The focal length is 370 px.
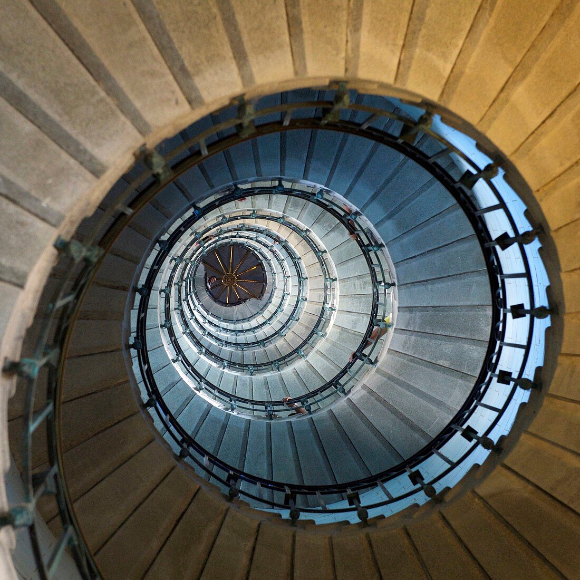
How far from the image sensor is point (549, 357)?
4492 mm

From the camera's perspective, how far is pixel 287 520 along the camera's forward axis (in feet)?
19.3

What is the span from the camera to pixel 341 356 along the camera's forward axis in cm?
1159

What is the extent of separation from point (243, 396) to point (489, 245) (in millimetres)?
9776

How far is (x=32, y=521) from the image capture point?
2891 mm

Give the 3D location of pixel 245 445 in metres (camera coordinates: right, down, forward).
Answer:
(-1.19, 4.21, 9.92)

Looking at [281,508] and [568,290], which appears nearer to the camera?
[568,290]

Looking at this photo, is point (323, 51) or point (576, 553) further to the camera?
point (576, 553)

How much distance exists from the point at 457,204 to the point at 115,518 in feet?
23.8

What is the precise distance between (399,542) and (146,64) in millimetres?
6473

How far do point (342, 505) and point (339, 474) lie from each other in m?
1.27

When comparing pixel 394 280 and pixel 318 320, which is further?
pixel 318 320

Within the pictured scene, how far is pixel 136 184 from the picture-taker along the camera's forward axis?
3402mm

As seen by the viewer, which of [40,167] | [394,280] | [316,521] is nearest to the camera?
[40,167]

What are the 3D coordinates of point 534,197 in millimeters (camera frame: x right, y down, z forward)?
(2619, -992, 3939)

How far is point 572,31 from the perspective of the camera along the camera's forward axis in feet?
10.7

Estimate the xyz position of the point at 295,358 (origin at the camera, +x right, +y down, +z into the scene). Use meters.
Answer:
(0.18, 2.49, 13.39)

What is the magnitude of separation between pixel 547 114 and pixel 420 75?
1313 mm

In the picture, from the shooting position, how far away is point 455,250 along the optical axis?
6.81 meters

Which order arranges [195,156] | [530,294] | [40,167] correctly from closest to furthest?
[40,167] < [195,156] < [530,294]

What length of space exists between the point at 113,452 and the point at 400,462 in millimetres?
6103

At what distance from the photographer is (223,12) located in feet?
9.58

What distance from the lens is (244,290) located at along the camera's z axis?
2162 centimetres
